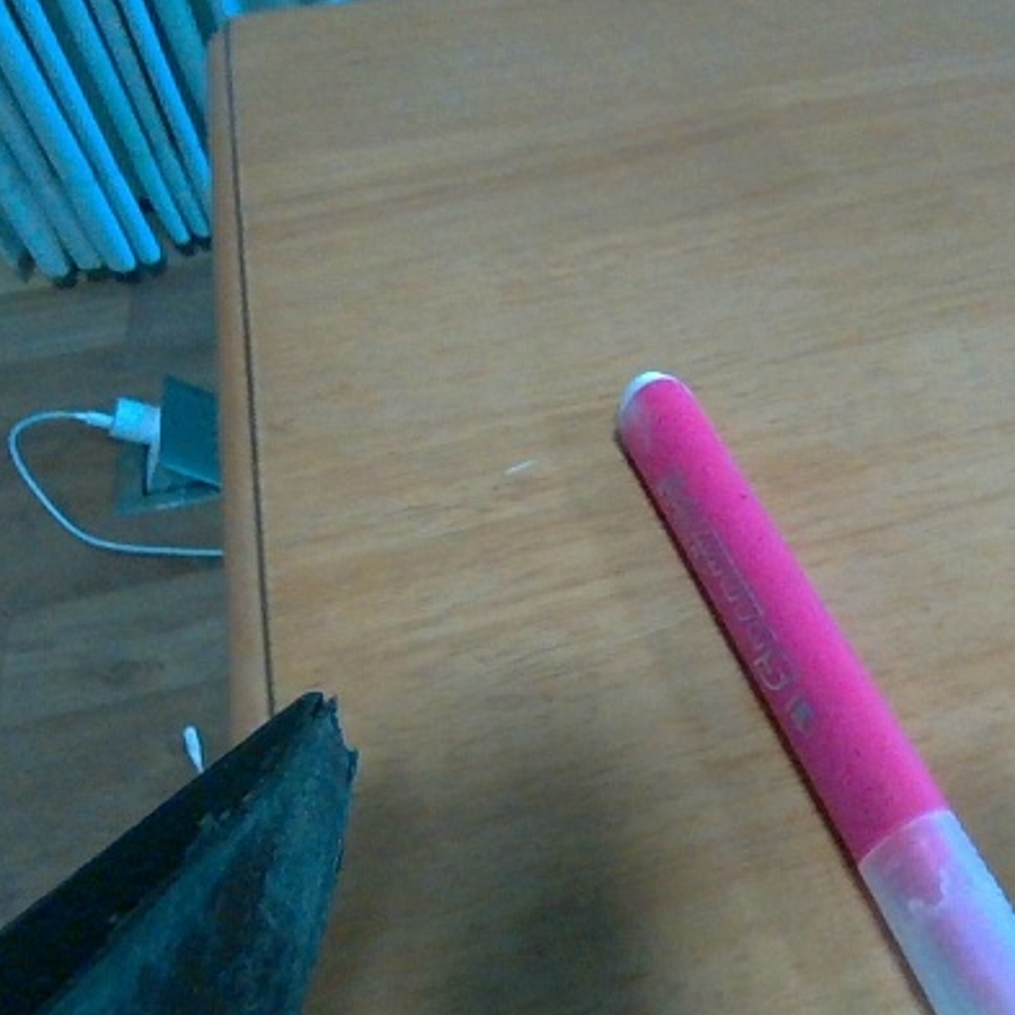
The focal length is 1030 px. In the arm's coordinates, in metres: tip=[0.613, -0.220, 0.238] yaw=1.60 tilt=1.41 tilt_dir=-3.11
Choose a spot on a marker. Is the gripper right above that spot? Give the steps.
Marker: pixel (801, 672)
Going straight down, the gripper lands at: (725, 999)
Offset right in the picture ~ 0.012 m
Offset up in the picture ~ 0.041 m
Picture right, in the arm's axes = (cos(yaw), sin(yaw)) = (cos(1.60), sin(1.60)) = (-0.029, 1.000)
Picture up, in the arm's axes = (-sin(yaw), cos(yaw)) = (-1.000, -0.029)
Move = offset right * picture right + offset up * picture up = 0.012 * (-0.029, 1.000) + 0.041 * (-1.000, -0.029) = (-0.041, 0.011) m
Goal = tip + move = (0.613, -0.220) + (-0.041, 0.011) = (0.572, -0.209) m
Distance to move = sqrt((-0.041)**2 + 0.011**2) = 0.042 m
Lined up (within 0.02 m)? 0.042 >= 0.02, so no
